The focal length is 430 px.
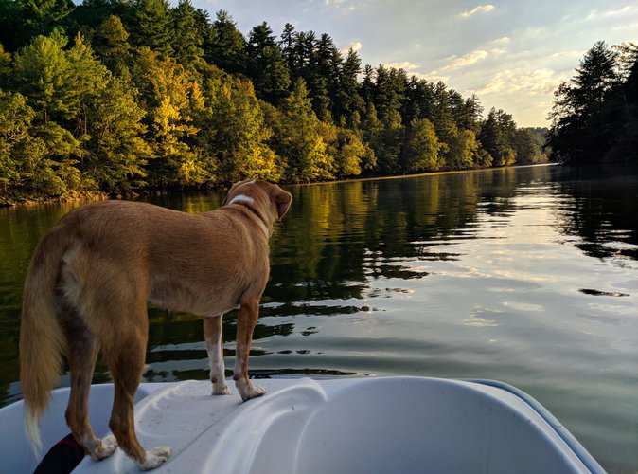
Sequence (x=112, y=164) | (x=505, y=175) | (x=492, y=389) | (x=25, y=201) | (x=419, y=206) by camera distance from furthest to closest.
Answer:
(x=505, y=175), (x=112, y=164), (x=25, y=201), (x=419, y=206), (x=492, y=389)

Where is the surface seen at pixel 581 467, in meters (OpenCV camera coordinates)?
(1.06, 0.93, 1.73)

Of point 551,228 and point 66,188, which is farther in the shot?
point 66,188

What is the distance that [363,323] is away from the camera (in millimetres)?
5727

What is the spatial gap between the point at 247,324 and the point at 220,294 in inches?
13.9

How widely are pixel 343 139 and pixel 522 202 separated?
56708 mm

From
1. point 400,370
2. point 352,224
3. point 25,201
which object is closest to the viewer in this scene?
point 400,370

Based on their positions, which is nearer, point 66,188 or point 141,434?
point 141,434

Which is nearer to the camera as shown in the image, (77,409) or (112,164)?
(77,409)

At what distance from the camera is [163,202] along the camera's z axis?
30609 mm

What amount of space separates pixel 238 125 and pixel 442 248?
4382 cm

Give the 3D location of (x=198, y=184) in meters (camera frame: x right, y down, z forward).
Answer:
(-13.69, -5.96, 48.59)

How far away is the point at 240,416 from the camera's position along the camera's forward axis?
6.79 ft

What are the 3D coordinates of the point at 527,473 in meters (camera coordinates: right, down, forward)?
(0.94, 1.07, 1.94)

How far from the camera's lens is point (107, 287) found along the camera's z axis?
1.98 m

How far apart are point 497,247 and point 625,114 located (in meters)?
60.7

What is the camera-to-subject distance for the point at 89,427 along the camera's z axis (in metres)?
2.12

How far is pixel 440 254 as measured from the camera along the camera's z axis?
9930mm

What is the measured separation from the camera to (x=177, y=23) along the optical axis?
239 ft

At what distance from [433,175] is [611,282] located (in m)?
69.3

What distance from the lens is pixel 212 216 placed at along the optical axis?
273 centimetres

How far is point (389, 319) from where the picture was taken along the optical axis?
5840mm

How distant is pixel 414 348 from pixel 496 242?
7240 mm
